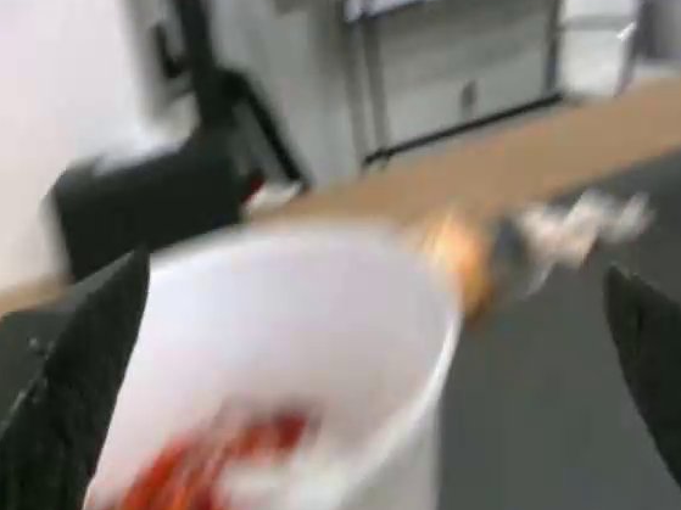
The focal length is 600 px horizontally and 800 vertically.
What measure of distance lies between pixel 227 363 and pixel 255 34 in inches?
109.38

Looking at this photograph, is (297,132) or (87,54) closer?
(87,54)

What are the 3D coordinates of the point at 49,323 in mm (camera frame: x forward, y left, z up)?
(95, 48, -8)

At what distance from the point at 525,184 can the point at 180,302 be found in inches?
17.05

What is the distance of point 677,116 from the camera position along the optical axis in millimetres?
747

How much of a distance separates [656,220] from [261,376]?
0.364 meters

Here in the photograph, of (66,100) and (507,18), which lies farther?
(507,18)

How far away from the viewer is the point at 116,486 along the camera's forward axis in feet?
1.083

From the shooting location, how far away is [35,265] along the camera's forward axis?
29.36 inches

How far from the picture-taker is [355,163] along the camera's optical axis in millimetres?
3252

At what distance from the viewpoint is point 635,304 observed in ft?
0.365

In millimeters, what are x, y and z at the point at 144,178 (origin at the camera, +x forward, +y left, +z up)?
(637, 212, 62)

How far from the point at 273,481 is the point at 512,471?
131 millimetres

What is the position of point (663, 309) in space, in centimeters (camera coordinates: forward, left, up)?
(10.4, -5.6, -0.7)

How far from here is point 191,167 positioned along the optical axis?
64.9 centimetres

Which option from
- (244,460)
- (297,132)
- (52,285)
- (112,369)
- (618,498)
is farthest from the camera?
(297,132)

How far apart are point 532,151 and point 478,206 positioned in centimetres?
16.8

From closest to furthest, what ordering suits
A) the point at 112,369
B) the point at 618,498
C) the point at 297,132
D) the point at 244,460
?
1. the point at 112,369
2. the point at 618,498
3. the point at 244,460
4. the point at 297,132

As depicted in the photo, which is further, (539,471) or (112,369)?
(539,471)

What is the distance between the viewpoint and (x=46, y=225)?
74.0 cm

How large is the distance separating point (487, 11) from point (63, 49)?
296.4cm

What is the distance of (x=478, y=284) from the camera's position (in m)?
0.431

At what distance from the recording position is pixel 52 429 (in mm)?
89
